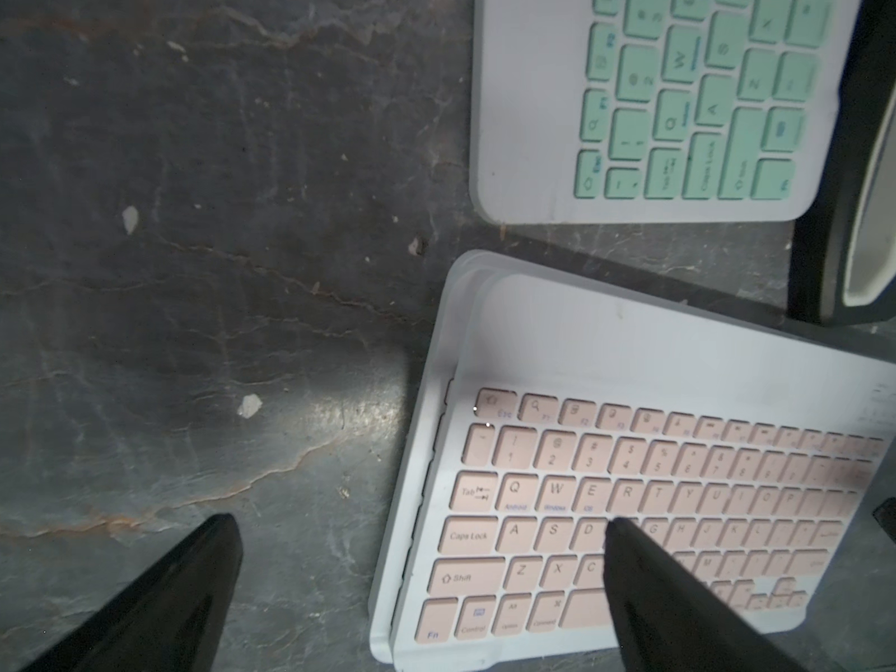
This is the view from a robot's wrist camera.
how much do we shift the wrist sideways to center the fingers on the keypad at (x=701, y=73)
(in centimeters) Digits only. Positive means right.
9.8
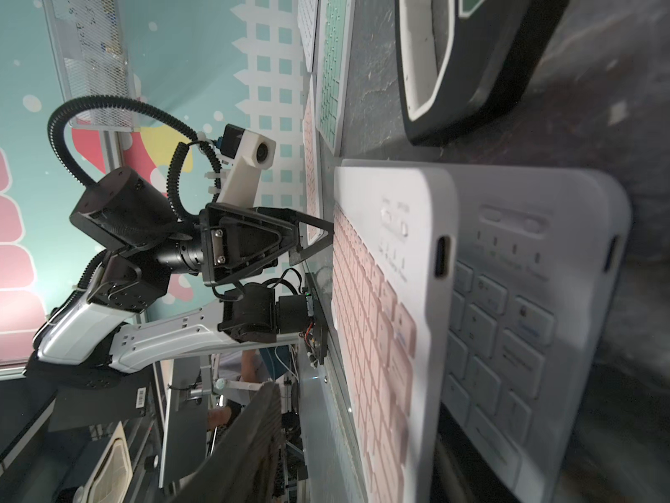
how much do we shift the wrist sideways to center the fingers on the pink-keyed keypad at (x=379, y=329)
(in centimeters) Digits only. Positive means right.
1.2
